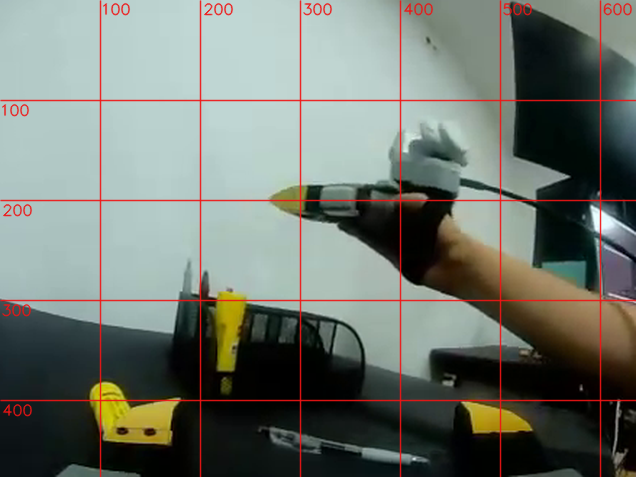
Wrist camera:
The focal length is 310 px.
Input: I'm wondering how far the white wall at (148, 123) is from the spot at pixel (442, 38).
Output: Approx. 68.0 inches.
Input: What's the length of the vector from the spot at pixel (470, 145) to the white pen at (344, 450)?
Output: Approx. 64.2 inches.
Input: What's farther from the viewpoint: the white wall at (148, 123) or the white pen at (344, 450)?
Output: The white wall.
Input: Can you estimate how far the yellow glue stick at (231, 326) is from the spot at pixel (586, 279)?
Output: Approx. 38.5 inches.
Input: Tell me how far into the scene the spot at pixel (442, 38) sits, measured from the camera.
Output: Approx. 57.1 inches.
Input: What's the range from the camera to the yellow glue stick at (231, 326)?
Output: Approx. 11.1 inches.
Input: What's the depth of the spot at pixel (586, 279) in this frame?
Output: Approx. 26.1 inches.
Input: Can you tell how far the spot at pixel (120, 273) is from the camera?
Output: Approx. 19.1 inches.
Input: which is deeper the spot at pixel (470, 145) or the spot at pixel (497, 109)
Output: The spot at pixel (497, 109).
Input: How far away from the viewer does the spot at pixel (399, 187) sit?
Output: Approx. 10.5 inches.
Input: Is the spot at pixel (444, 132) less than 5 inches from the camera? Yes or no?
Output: No.
